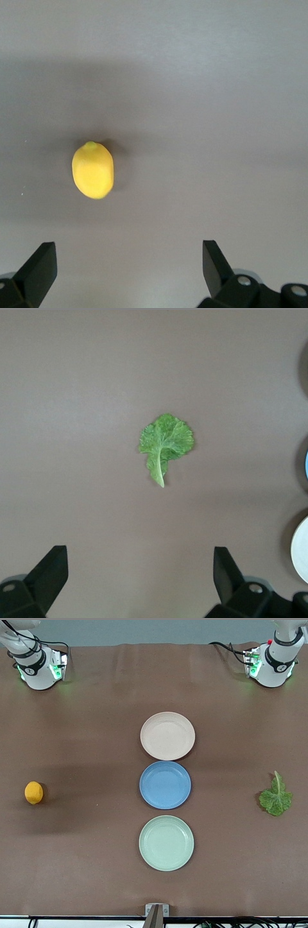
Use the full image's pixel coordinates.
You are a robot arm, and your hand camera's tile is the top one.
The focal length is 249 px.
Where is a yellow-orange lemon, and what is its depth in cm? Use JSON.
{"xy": [93, 170], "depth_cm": 35.6}
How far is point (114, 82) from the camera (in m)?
0.363
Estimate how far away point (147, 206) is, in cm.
44.0
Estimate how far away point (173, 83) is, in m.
0.364
